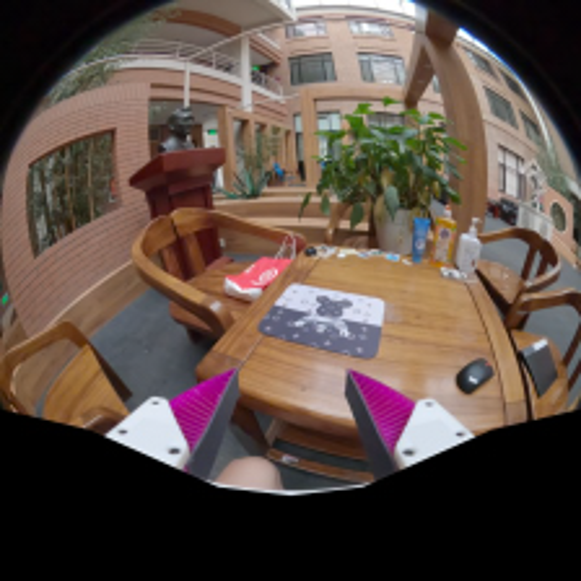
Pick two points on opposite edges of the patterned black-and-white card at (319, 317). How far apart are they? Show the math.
Real size ~ 25.4 cm
Edge pixels: (271, 308), (380, 330)
Apparent size = sqrt((380 - 271)**2 + (330 - 308)**2) = 111 px
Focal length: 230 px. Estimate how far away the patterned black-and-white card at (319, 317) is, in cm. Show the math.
Depth = focal length * real size / apparent size = 230 * 25.4 / 111 = 52.6 cm
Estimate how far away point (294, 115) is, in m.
6.15
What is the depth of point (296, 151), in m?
6.81
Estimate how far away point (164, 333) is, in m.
1.35
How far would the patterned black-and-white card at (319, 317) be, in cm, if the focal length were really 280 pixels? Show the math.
Depth = focal length * real size / apparent size = 280 * 25.4 / 111 = 64.1 cm
